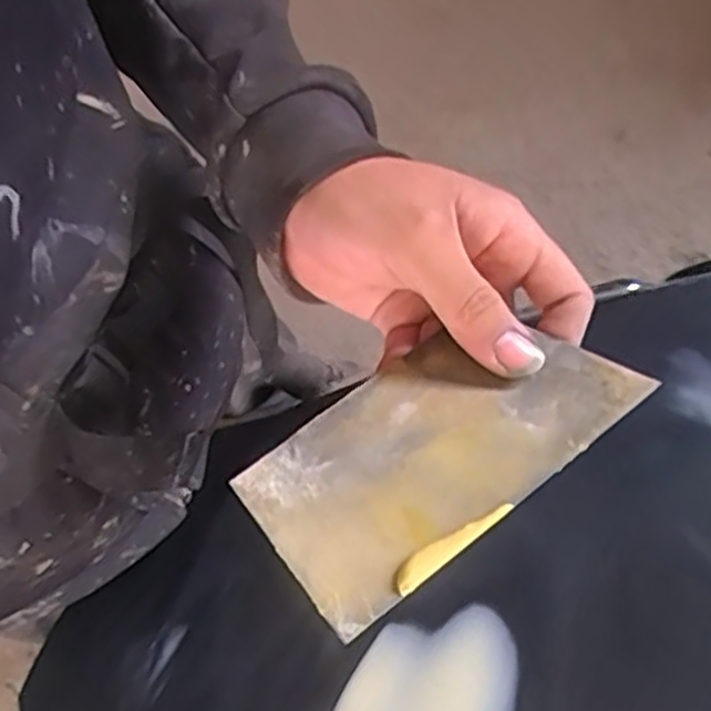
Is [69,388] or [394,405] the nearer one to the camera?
[394,405]

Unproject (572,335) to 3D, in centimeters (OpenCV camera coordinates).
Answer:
(8.6, -0.8, 31.9)

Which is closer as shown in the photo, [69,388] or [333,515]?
[333,515]

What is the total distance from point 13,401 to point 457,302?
0.186 metres

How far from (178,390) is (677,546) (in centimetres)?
35.4

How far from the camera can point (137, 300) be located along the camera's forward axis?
14.94 inches

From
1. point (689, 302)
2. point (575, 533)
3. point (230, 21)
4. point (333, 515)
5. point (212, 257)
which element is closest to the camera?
point (333, 515)

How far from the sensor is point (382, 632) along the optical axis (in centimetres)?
52.7

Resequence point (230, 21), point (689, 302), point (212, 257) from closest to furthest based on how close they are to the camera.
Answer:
point (230, 21), point (212, 257), point (689, 302)

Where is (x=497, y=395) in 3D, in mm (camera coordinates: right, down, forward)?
(54, 15, 305)

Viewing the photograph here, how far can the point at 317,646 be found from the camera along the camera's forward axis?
1.768 feet

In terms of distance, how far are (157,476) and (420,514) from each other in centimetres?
15.3

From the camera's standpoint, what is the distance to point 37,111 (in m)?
0.255

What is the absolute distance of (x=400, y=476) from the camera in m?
0.292

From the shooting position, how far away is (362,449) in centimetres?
29.8

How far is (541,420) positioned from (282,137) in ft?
0.495

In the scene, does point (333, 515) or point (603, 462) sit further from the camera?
point (603, 462)

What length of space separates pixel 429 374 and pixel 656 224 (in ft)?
5.325

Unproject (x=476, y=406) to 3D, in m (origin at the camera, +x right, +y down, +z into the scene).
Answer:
(0.046, 0.020, 0.304)

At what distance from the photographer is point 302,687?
529mm

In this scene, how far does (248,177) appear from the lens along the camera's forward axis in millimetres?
337

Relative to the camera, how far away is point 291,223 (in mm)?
317

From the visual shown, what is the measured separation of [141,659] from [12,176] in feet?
1.386
